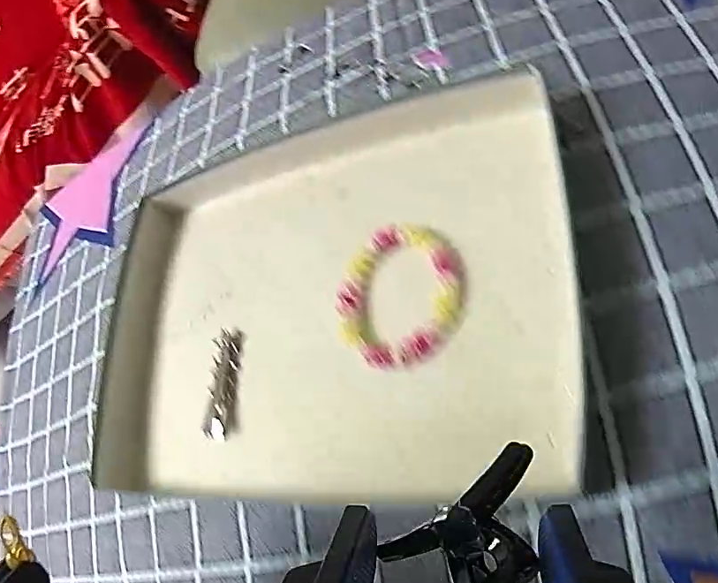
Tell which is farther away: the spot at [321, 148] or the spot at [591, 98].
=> The spot at [321, 148] is more distant.
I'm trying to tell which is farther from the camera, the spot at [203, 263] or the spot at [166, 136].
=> The farther one is the spot at [166, 136].
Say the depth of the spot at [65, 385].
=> 41.6 cm.
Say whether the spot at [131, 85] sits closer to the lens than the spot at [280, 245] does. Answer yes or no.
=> No
